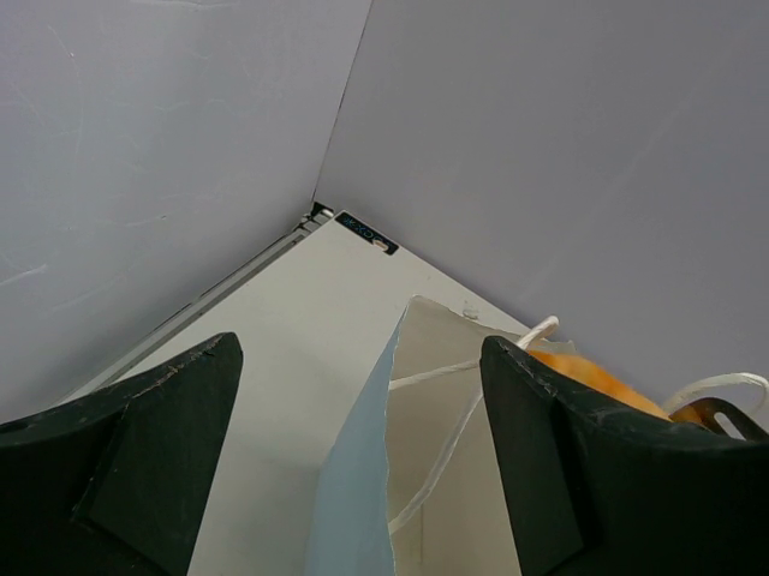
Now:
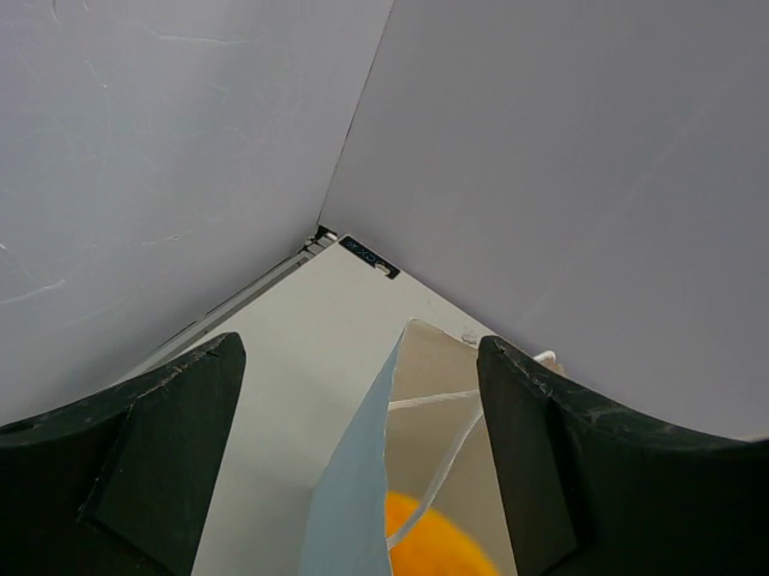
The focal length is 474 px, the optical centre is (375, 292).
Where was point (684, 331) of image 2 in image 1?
[690, 301]
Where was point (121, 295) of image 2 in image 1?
[110, 279]
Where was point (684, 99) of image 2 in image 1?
[693, 55]
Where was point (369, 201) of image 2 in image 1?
[365, 175]
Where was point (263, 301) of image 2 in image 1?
[259, 281]
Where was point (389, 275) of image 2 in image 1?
[388, 251]
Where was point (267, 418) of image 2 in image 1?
[265, 400]
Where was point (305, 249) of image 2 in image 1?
[301, 226]
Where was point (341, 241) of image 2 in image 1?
[338, 218]
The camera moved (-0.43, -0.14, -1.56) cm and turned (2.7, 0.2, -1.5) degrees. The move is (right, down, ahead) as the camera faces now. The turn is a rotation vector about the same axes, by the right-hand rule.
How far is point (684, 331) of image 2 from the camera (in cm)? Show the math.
Same point in image 1: (690, 301)
Lens distortion: small
Without the rotation = (690, 301) rotated by (-2.7, -0.2, 1.5) degrees = (688, 332)
Disparity in x = 688 - 684 = 4 px, too small to triangulate
Depth by eye: about 63.5 cm
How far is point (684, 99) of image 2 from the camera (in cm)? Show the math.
Same point in image 1: (693, 55)
Lens distortion: small
Without the rotation = (693, 55) rotated by (-2.7, -0.2, 1.5) degrees = (689, 91)
Disparity in y = 91 - 99 = -8 px, too small to triangulate
Depth by eye: about 51.1 cm
